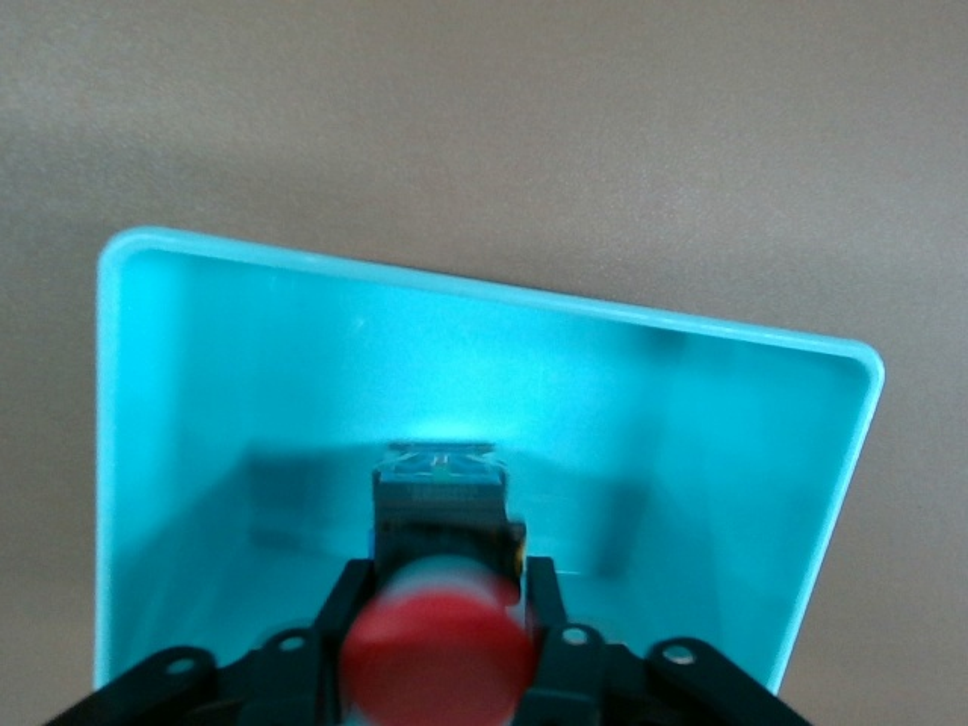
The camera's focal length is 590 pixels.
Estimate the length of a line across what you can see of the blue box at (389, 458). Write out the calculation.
True span ≈ 14.4 cm
Opposite edges: (99, 456), (853, 463)
Span in pixels = √((853 − 99)² + (463 − 456)²) = 754 px
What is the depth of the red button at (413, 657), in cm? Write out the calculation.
True span ≈ 3.7 cm
Opposite edges: (341, 657), (534, 657)
Span in pixels = 534 − 341 = 193 px
Depth = focal length × true span ÷ span in pixels = 590 × 3.7 ÷ 193 = 11.3 cm
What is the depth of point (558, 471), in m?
0.190
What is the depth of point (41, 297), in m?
0.158
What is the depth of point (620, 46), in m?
0.160
